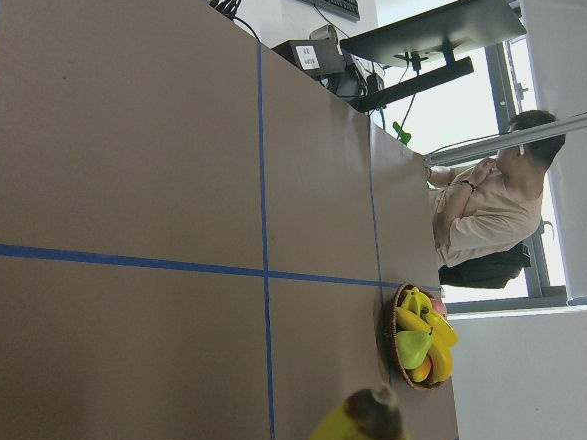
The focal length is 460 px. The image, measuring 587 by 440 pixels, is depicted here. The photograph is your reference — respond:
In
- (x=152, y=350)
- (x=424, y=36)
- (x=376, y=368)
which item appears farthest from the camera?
(x=424, y=36)

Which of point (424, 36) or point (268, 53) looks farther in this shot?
point (424, 36)

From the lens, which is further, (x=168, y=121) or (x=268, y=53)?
(x=268, y=53)

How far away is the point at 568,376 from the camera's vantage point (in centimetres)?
214.3

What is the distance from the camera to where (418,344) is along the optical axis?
0.938 metres

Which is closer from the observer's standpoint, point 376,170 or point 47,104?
point 47,104

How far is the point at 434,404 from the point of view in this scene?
1.140m

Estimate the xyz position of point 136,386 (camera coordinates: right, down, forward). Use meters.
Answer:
(-0.165, 0.175, 0.488)

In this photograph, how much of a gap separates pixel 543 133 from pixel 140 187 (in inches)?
44.66

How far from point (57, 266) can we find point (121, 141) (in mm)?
160

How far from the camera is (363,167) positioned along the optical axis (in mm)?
1046

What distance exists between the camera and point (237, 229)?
26.03 inches

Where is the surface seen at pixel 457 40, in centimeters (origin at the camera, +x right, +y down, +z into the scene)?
(38.1, -41.7, 107.4)

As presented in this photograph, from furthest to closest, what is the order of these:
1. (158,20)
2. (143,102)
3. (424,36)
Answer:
(424,36), (158,20), (143,102)

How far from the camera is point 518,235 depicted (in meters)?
1.942

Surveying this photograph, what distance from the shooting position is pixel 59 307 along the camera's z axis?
0.437 metres

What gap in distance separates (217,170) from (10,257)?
0.975 ft

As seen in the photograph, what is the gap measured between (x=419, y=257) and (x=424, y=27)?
57.4cm

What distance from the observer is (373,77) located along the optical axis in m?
1.338

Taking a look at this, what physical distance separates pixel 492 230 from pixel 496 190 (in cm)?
16.8

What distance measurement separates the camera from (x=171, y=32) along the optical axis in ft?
2.036

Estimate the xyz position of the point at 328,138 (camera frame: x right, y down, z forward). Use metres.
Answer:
(0.071, -0.164, 0.935)

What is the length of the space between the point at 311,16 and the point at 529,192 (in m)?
1.214
